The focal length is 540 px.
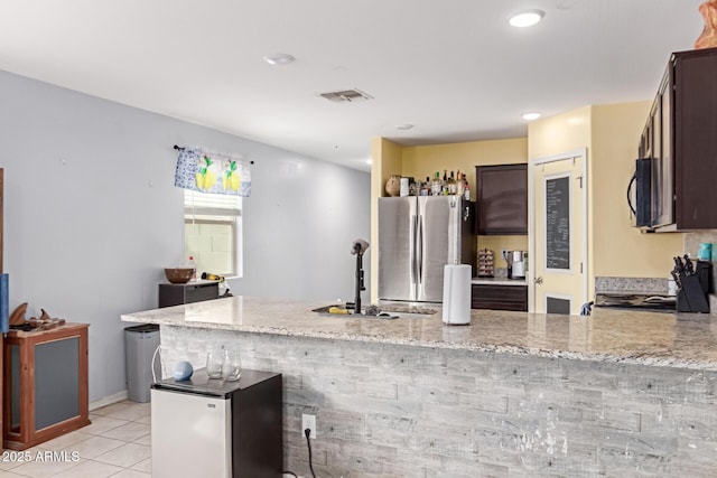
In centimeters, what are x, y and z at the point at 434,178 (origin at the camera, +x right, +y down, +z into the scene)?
(90, -72, 641)

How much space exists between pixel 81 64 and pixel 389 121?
2720 millimetres

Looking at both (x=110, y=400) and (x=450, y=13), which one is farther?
(x=110, y=400)

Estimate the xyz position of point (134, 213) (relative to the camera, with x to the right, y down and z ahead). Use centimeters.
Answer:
(-197, -23, 472)

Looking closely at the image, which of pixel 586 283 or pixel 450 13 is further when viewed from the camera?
pixel 586 283

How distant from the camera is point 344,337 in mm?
2326

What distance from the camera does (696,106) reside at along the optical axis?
207 cm

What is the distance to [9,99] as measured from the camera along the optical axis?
376 cm

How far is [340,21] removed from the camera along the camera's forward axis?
2848 millimetres

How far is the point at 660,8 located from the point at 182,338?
309 centimetres

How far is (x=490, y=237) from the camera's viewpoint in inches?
244

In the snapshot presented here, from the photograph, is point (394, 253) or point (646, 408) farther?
point (394, 253)

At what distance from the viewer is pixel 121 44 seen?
3180 mm

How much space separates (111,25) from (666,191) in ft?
9.52

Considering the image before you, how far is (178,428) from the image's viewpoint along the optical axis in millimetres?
2490

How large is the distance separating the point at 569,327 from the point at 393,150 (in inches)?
167

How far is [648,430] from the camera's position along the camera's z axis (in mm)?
2141

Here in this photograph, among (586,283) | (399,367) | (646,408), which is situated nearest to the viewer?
(646,408)

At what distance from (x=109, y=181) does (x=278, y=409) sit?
9.07 feet

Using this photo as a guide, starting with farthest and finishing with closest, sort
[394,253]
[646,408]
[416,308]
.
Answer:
[394,253] > [416,308] > [646,408]

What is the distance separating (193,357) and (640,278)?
3.63 meters

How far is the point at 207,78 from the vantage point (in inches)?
152

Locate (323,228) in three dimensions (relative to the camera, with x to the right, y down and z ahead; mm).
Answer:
(-528, -151, 8016)
